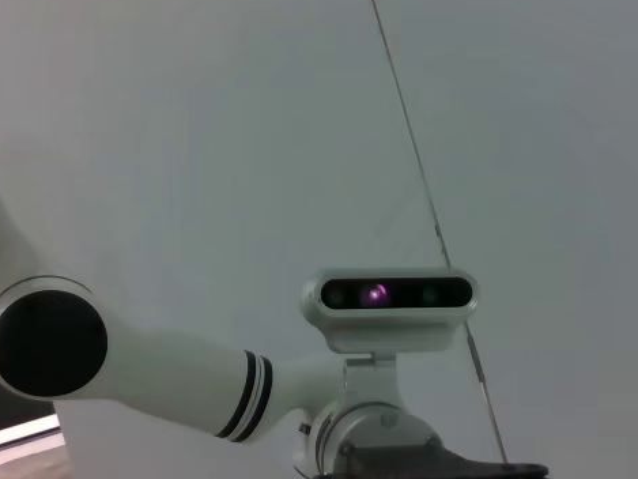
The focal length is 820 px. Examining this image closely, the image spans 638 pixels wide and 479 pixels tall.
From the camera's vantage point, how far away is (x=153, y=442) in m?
0.72

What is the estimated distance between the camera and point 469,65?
0.70 m

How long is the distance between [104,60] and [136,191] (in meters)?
0.11

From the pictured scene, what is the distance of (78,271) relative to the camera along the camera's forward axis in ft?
2.35

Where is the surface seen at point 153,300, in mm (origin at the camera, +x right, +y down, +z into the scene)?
(-143, 52, 716)

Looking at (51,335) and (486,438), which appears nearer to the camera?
(51,335)

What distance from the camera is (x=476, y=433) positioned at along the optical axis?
72.3cm

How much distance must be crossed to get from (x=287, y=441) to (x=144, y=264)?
198 millimetres

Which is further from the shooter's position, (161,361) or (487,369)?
(487,369)

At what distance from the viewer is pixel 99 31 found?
0.70 metres

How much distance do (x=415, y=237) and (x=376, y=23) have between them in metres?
0.18

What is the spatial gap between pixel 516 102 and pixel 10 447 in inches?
207.53

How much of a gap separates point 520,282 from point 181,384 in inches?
14.59

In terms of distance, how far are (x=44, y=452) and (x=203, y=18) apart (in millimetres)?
4787

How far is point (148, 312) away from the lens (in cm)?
71.8

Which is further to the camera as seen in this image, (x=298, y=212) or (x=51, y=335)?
(x=298, y=212)

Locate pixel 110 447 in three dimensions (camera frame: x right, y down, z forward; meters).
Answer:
(-0.179, 0.179, 0.720)

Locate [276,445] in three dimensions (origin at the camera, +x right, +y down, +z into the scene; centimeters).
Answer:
(-3.7, 18.1, 72.4)

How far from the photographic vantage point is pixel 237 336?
719mm

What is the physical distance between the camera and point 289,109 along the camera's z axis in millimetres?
706

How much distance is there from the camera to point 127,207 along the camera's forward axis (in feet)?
2.34
